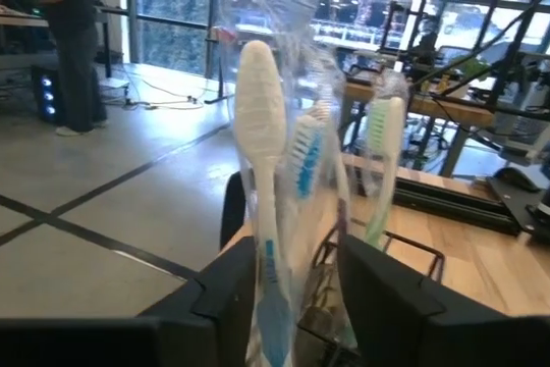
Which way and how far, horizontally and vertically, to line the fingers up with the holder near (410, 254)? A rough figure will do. Needs 16 centimetres to the right and 16 centimetres down to point at the holder near (410, 254).
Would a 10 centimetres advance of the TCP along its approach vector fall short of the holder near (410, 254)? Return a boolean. True
